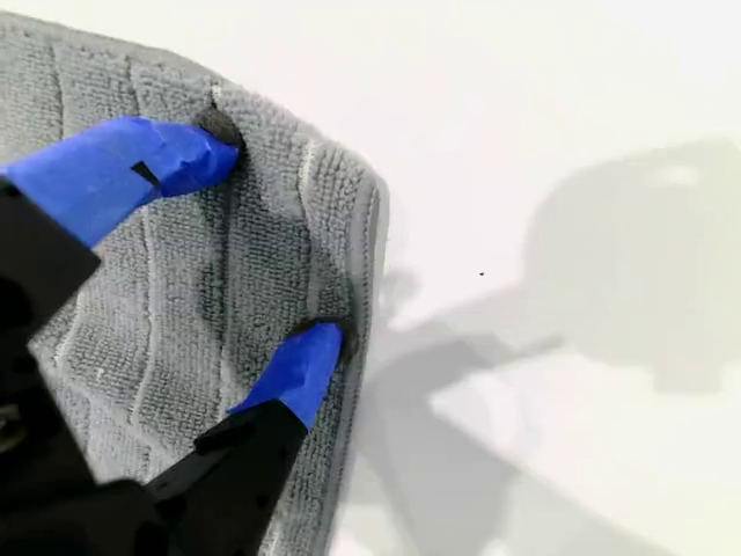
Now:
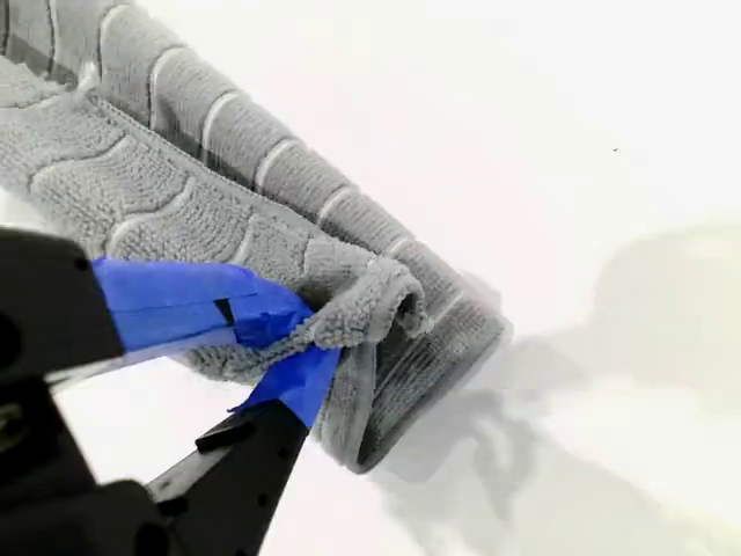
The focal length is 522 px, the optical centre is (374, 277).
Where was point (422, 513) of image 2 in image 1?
out of view
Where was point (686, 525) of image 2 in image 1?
out of view
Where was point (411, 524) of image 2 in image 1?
out of view
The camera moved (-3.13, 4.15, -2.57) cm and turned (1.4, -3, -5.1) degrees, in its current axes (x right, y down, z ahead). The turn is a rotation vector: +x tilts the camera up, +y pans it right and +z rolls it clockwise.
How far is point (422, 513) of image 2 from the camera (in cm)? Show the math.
In image 1: out of view, so can't triangulate
Depth ≈ 21.9 cm
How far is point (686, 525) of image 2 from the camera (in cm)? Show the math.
In image 1: out of view, so can't triangulate
Depth ≈ 17.4 cm
